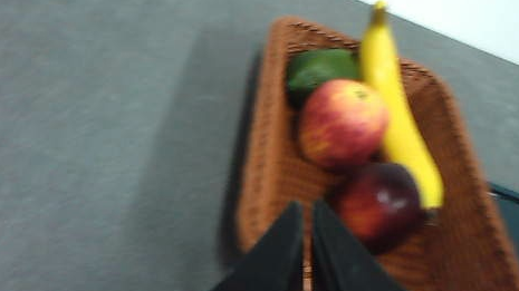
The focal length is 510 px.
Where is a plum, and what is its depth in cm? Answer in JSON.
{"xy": [380, 206], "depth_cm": 33.1}
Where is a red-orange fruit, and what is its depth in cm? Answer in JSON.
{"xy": [343, 120], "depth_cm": 37.9}
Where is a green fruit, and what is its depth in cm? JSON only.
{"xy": [320, 73], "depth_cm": 43.8}
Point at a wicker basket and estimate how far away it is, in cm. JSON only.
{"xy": [267, 162], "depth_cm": 31.6}
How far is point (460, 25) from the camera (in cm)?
81.3
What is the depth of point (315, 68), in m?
0.440
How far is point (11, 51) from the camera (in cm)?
38.5
